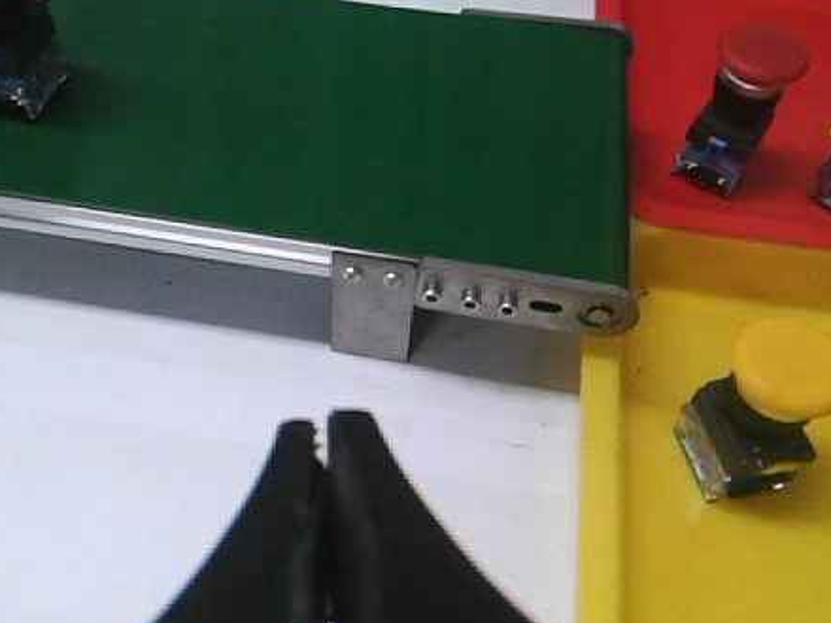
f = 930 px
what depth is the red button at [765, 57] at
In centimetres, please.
40 centimetres.

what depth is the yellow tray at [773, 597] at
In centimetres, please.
33 centimetres.

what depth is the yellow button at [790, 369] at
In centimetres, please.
30 centimetres.

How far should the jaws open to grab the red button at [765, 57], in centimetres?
4 centimetres.

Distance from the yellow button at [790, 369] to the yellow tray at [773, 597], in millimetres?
89 millimetres.

